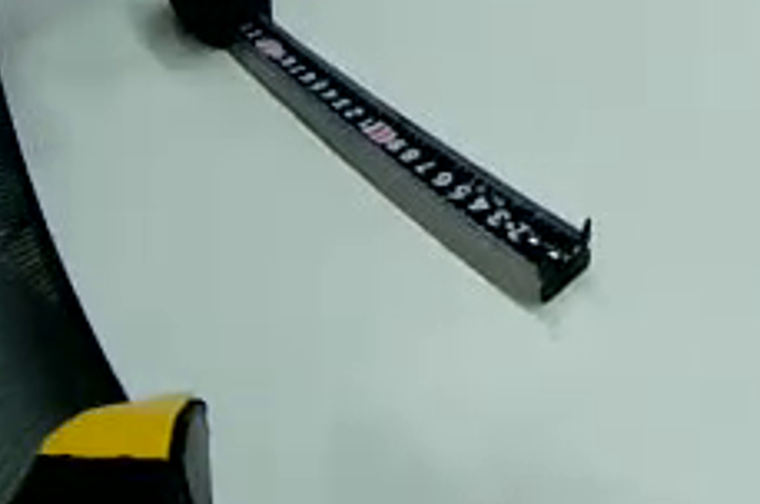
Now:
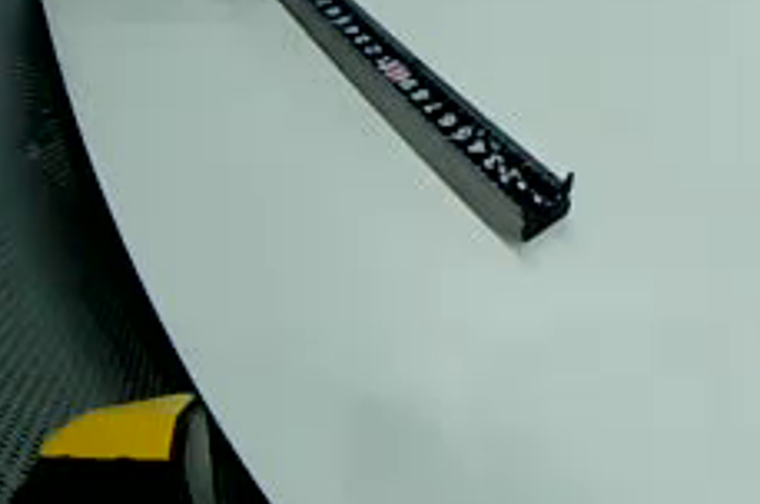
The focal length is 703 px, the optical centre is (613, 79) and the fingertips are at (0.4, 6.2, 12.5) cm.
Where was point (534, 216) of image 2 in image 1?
[552, 273]
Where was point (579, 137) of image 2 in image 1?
[584, 185]
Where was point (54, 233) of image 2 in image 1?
[28, 338]
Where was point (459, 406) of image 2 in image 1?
[477, 466]
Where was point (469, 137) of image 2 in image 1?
[469, 195]
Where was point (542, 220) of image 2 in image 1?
[561, 277]
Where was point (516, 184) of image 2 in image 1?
[527, 239]
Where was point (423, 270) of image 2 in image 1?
[433, 334]
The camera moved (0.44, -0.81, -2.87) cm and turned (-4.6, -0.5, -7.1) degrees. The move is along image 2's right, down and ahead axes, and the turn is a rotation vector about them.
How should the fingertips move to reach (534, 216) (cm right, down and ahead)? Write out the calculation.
Match in image 1: (552, 273)
Lens distortion: too large to triangulate
Depth by eye ~ 25.9 cm
Right of the camera = (x - centre x) * depth / focal length = (534 - 613) * 25.9 / 703 = -2.9 cm
Down from the camera = (y - centre y) * depth / focal length = (216 - 79) * 25.9 / 703 = 5.0 cm
From the fingertips = (right, down, depth) - fingertips = (-2.9, 5.0, 25.9) - (0.4, 6.2, 12.5) = (-3.3, -1.2, 13.4) cm
Is that point where the fingertips would close? no
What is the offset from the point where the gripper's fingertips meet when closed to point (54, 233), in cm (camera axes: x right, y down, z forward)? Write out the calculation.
Match in image 1: (28, 338)
Lens distortion: too large to triangulate
Depth by eye ~ 22.7 cm
Right of the camera ~ -24.2 cm
Down from the camera ~ 6.7 cm
From the fingertips = (right, down, depth) - fingertips = (-24.2, 6.7, 22.7) - (0.4, 6.2, 12.5) = (-24.6, 0.5, 10.2) cm
Is that point where the fingertips would close? no
